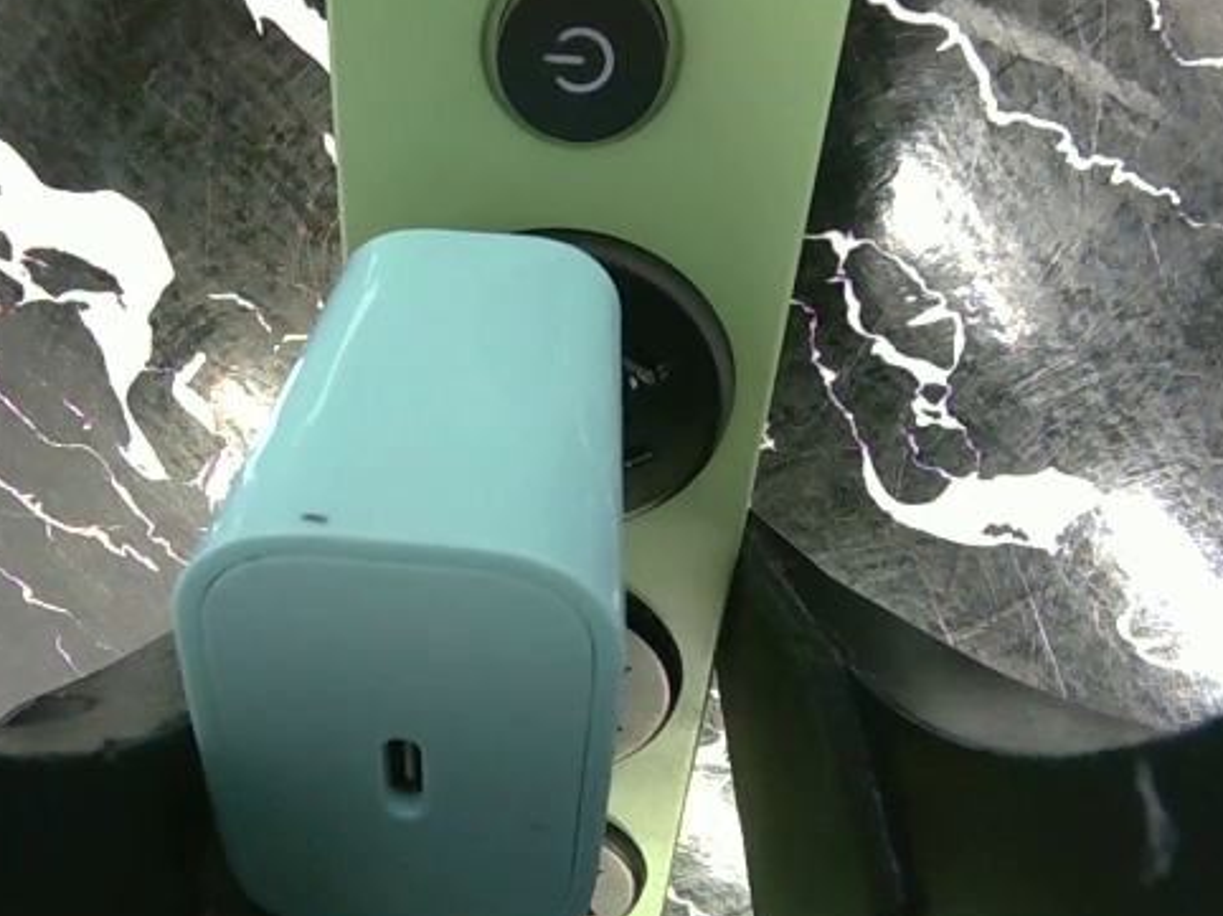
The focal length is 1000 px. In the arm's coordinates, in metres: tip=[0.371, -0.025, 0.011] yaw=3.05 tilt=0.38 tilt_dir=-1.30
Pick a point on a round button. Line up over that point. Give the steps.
Round button: at (582, 41)
Spot straight below the gripper: (553, 505)
Offset right in the image: about 0.008 m
Offset up in the image: about 0.074 m
Image right, in the arm's axes = (cos(yaw), sin(yaw)) = (cos(3.05), sin(3.05)) = (-0.996, 0.091)
Image up, in the arm's axes = (-sin(yaw), cos(yaw)) = (-0.091, -0.996)
Move = offset right * image right + offset up * image up = 0.008 * (-0.996, 0.091) + 0.074 * (-0.091, -0.996) = (-0.015, -0.073) m
New position = tip + move = (0.371, -0.025) + (-0.015, -0.073) = (0.356, -0.098) m
Distance to move = sqrt((-0.015)^2 + (-0.073)^2) = 0.075 m
Already lined up (within 0.02 m)? 0.075 >= 0.02, so no
